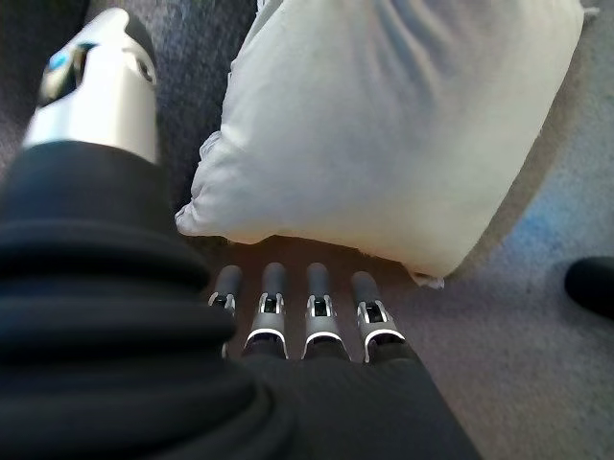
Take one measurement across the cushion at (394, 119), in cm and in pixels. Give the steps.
True size ≈ 31.2 cm
Opposite edges: (228, 84), (530, 149)
Size in pixels = sqrt((530 - 228)^2 + (149 - 84)^2) = 309 px
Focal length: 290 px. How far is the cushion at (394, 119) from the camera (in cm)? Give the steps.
Distance from the camera = focal length * true size / size in pixels = 290 * 31.2 / 309 = 29.3 cm
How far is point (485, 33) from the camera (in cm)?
26.4
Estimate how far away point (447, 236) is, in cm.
33.0
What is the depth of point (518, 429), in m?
0.362
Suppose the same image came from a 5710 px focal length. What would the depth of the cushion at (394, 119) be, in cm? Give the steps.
Distance from the camera = focal length * true size / size in pixels = 5710 * 31.2 / 309 = 576.5 cm
